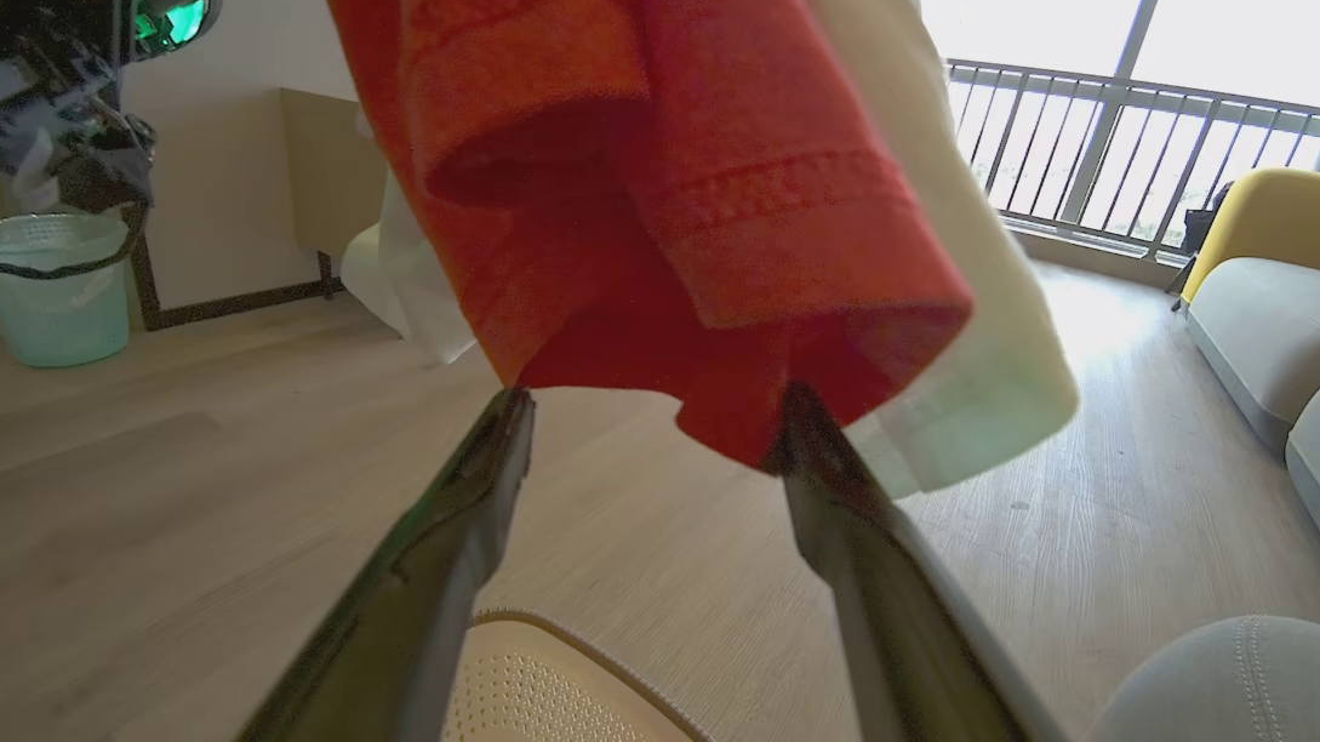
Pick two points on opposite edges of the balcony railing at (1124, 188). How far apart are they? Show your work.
Real size ≈ 76.5 cm
Edges: (1116, 248), (1139, 81)
Size in pixels = sqrt((1139 - 1116)^2 + (248 - 81)^2) = 169 px
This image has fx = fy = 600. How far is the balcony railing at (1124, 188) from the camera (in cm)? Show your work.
Distance = focal length * real size / size in pixels = 600 * 76.5 / 169 = 271.6 cm
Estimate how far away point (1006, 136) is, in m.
3.01
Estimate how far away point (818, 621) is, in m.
0.75
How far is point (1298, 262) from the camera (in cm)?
181.3
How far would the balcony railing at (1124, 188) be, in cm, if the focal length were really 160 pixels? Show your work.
Distance = focal length * real size / size in pixels = 160 * 76.5 / 169 = 72.4 cm
